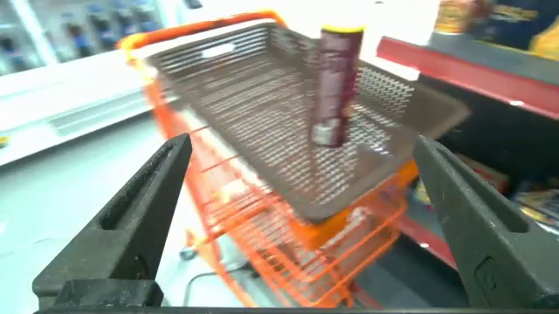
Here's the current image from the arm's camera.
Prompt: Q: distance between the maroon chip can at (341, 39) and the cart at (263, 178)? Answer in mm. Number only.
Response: 202

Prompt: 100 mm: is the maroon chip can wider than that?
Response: No

